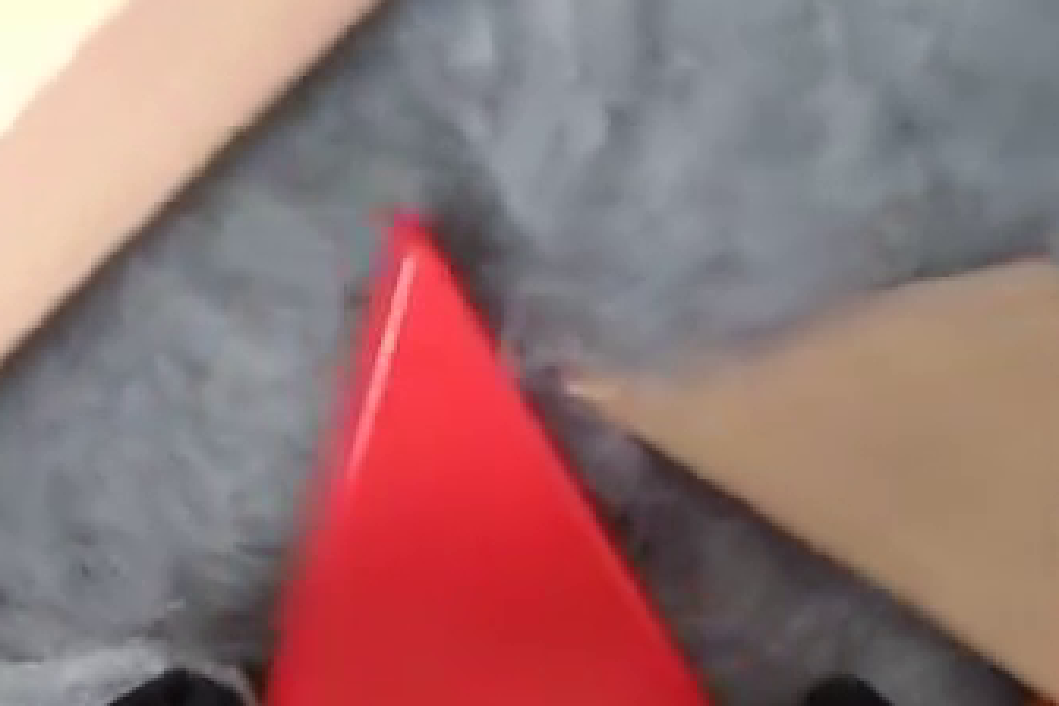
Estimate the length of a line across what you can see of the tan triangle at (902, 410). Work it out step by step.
Real span ~ 2.3 cm
Opposite edges: (814, 549), (995, 265)
Apparent span = sqrt((995 - 814)**2 + (549 - 265)**2) = 337 px
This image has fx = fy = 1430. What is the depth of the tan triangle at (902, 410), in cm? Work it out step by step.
Distance = focal length * real span / apparent span = 1430 * 2.3 / 337 = 9.8 cm
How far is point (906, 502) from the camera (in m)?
0.10
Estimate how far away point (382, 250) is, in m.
0.10
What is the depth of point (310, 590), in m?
0.10
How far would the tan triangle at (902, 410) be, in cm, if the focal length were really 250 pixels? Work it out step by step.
Distance = focal length * real span / apparent span = 250 * 2.3 / 337 = 1.7 cm
